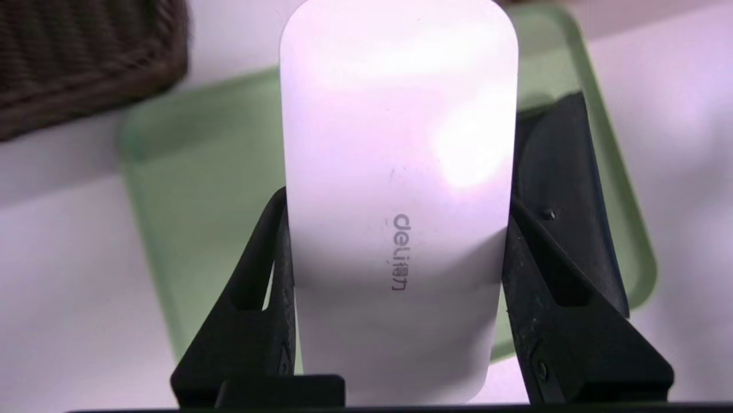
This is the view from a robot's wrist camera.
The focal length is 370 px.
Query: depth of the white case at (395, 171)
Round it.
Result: 11 centimeters.
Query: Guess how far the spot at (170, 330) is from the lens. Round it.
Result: 28 centimeters.
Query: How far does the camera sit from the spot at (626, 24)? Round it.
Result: 33 centimeters.
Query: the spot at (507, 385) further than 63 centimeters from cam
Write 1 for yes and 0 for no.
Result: 0
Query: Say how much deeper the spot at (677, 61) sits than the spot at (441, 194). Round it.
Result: 22 centimeters.
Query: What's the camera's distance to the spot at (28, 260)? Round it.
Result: 28 centimeters.
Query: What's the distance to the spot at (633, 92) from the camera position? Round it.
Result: 32 centimeters.
